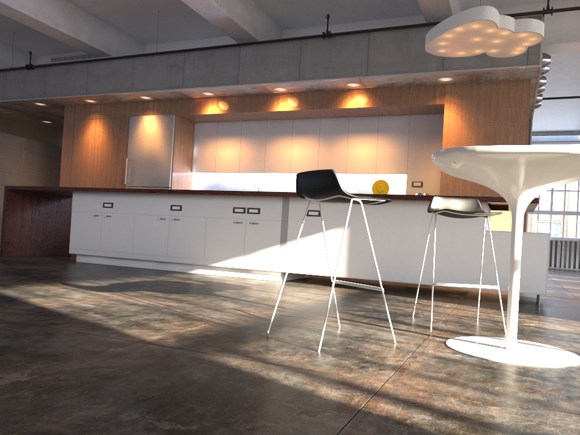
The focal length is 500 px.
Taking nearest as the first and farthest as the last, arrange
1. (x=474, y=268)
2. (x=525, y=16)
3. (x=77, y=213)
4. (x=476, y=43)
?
(x=474, y=268) → (x=476, y=43) → (x=525, y=16) → (x=77, y=213)

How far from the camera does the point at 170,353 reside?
203 cm

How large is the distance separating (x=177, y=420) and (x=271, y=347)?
3.08 ft

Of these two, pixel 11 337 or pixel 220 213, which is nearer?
pixel 11 337

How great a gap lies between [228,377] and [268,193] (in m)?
3.72

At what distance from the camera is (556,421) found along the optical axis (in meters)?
1.49

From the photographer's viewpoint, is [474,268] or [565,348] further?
[474,268]

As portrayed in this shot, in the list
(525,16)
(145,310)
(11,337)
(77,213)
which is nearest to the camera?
(11,337)

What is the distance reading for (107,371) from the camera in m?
1.74

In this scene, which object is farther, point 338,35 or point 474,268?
point 338,35

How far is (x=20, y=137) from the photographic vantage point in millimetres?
9884

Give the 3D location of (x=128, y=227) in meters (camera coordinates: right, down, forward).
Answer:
(-2.26, -0.01, 6.18)

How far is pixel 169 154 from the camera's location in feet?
28.0

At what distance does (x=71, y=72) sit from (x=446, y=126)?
6.51 meters

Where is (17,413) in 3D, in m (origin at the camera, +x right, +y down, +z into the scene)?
(-0.77, 0.48, 1.31)

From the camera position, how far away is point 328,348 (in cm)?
230

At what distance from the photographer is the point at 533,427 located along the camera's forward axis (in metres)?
1.43

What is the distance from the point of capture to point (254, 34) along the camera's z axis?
7589 millimetres

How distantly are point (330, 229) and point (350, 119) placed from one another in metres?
3.29

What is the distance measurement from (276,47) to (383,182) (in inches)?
99.3

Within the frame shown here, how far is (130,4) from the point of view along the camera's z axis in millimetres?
7854

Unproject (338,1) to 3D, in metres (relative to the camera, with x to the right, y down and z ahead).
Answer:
(0.40, -3.32, 7.34)

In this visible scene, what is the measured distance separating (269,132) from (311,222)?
363 centimetres
